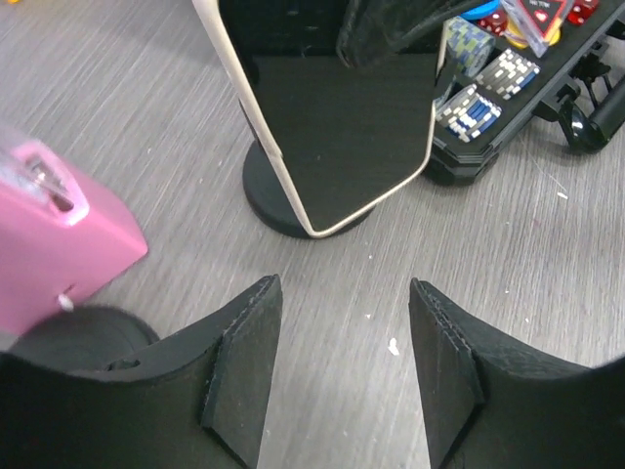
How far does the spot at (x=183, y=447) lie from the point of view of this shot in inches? 2.6 inches
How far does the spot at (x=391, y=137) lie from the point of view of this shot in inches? 7.0 inches
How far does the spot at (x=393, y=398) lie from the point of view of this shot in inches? 10.7 inches
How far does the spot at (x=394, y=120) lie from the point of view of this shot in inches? 6.6 inches
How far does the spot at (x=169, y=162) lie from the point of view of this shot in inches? 14.5 inches
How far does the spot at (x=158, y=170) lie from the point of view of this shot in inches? 14.4 inches
